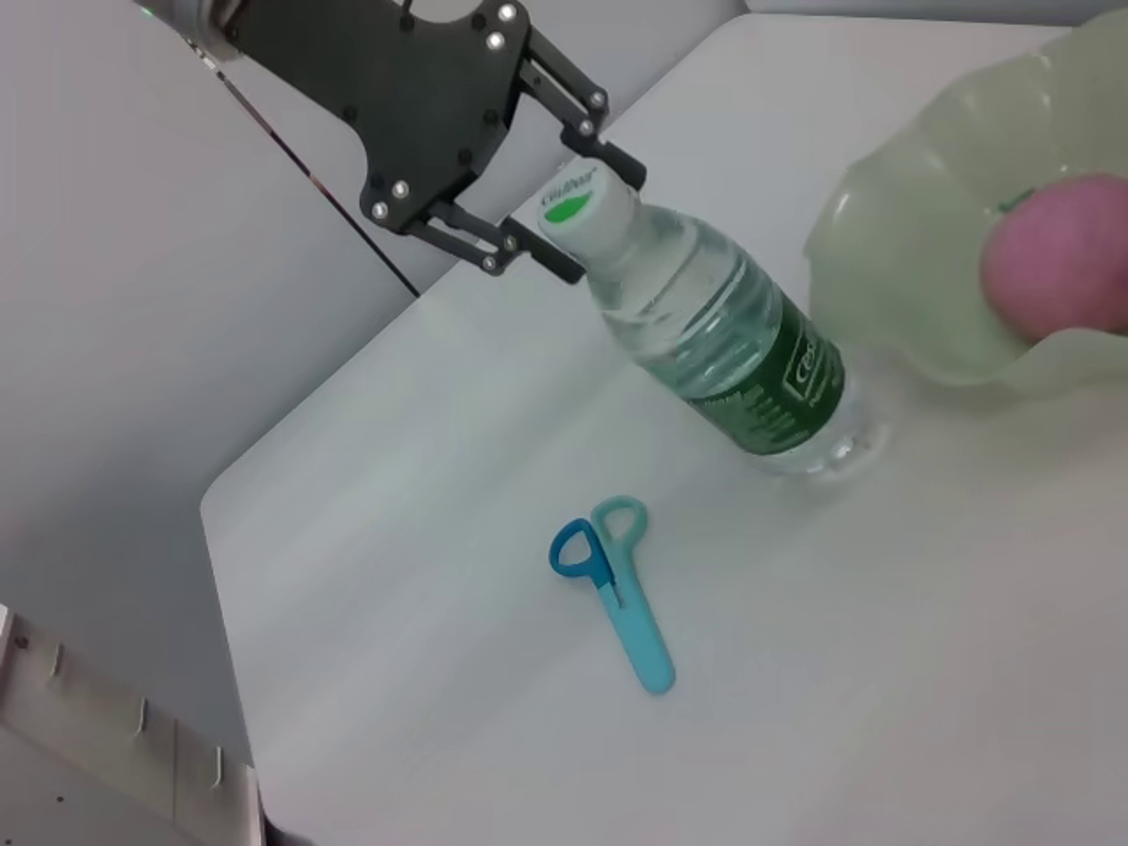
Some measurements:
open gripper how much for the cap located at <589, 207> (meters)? 0.031 m, roughly.
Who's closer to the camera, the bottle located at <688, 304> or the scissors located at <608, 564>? Should be the bottle.
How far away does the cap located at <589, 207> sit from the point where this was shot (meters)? That's 0.365 m.
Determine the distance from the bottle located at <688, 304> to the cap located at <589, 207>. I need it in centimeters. I'd say 5.2 cm.
